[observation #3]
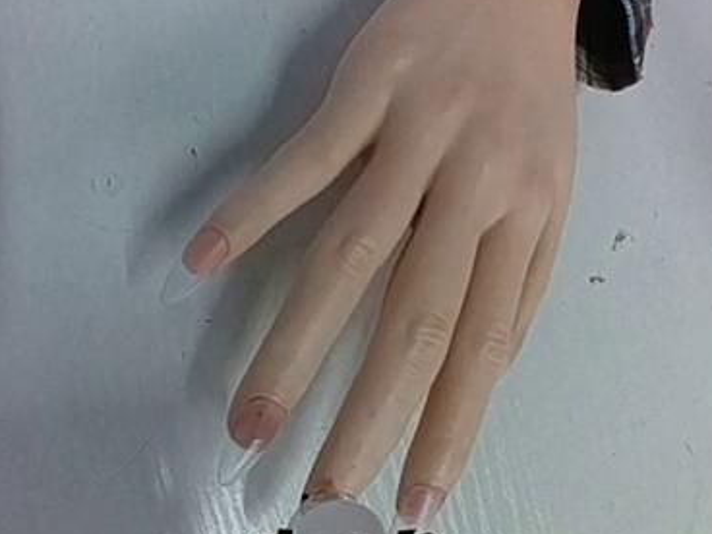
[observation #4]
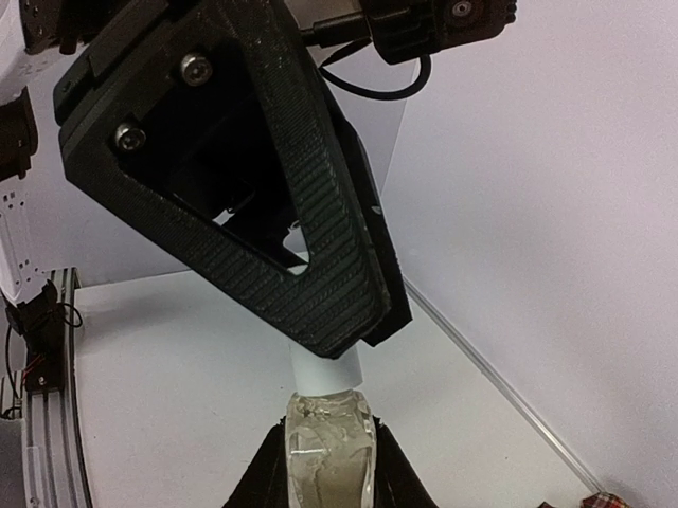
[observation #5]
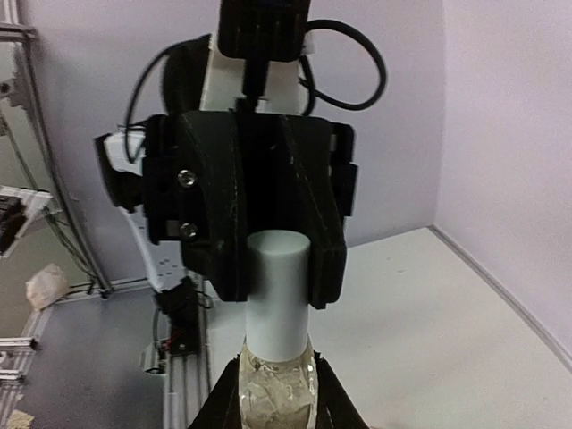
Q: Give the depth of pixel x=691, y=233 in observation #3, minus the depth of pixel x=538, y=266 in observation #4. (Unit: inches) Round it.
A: -13
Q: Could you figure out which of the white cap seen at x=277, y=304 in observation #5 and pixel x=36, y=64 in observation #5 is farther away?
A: pixel x=36, y=64 in observation #5
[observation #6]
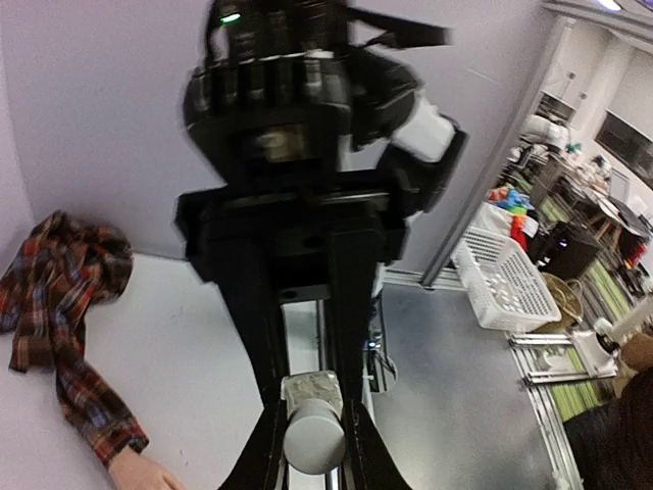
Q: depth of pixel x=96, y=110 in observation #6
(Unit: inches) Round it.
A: 21
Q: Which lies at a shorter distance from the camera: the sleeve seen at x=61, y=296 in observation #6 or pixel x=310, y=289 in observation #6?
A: pixel x=310, y=289 in observation #6
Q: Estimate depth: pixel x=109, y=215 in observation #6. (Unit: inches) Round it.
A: 28
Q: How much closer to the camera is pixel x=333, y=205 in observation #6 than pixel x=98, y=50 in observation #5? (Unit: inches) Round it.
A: 16
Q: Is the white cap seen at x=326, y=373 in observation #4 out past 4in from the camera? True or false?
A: False
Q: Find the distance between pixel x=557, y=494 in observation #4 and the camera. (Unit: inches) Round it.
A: 17
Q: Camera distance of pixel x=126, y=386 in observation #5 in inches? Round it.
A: 22
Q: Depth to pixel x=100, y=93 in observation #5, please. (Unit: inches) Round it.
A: 24
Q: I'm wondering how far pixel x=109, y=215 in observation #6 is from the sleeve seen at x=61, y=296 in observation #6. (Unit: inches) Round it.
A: 10
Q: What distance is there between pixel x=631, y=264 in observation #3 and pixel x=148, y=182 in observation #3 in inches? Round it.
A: 7
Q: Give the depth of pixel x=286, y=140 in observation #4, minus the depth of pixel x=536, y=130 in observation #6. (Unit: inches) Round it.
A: -59
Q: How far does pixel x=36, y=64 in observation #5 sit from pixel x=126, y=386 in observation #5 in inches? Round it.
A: 31
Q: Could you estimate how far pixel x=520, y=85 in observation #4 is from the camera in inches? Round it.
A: 22
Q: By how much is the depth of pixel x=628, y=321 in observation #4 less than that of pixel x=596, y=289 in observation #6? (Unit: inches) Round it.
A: 85
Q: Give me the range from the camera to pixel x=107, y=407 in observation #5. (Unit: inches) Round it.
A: 20
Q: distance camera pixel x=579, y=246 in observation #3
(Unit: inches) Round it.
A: 9
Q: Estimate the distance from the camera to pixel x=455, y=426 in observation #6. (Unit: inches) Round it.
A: 23
